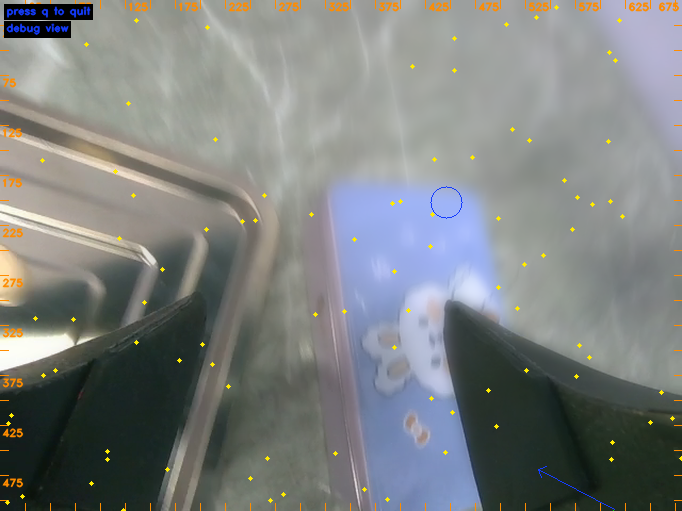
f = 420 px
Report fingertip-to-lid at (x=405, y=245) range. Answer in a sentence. Measured from the fingertips, the lid at (x=405, y=245) is 12 centimeters away.
